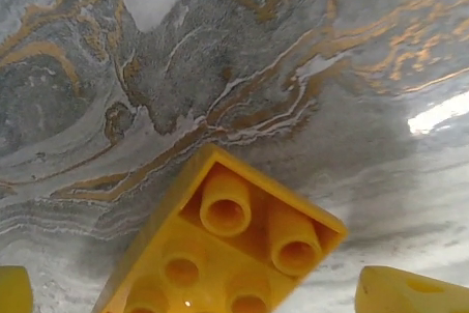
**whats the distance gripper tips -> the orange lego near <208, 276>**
0.010 m

